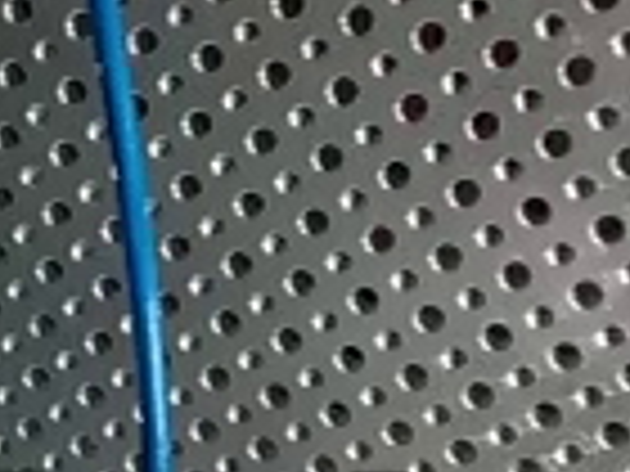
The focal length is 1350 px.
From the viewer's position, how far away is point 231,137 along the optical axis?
40.1cm

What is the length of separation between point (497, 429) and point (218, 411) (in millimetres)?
88

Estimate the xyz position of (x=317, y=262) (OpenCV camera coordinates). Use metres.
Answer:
(0.001, 0.008, 0.409)

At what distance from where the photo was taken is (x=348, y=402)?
16.59 inches

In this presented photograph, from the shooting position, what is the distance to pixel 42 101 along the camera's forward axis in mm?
410

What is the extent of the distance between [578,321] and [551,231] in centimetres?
2.8

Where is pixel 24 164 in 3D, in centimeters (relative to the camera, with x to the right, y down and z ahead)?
(-9.0, -2.3, 41.9)

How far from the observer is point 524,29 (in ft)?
1.223

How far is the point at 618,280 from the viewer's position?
1.278 feet

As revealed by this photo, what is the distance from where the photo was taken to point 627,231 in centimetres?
38.5

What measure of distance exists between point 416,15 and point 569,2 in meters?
0.040

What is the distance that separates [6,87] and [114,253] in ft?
0.199

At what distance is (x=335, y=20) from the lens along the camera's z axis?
0.383m

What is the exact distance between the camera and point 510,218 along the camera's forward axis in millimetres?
391

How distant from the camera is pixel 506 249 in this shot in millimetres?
394

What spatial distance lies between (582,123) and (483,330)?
0.067 metres

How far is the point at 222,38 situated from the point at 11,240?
9.8cm

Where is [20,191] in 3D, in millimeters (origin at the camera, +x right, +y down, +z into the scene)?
(-93, -14, 423)
